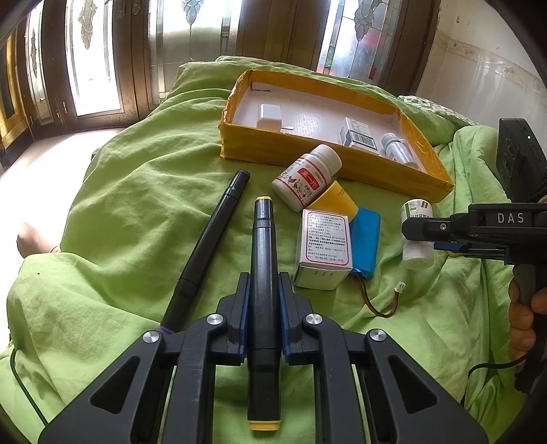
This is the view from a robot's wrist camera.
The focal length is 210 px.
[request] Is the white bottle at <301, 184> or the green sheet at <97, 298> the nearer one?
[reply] Between the white bottle at <301, 184> and the green sheet at <97, 298>, the one more in the foreground is the green sheet.
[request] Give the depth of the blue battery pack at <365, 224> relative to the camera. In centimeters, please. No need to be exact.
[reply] In camera coordinates, the blue battery pack at <365, 224> has a depth of 17 cm.
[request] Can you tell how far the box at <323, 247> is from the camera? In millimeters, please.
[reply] Along the camera's viewing axis, the box at <323, 247> is 129 mm out.
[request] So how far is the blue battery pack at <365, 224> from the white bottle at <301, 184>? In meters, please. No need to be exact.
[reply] Measured point to point, the blue battery pack at <365, 224> and the white bottle at <301, 184> are 0.07 m apart.
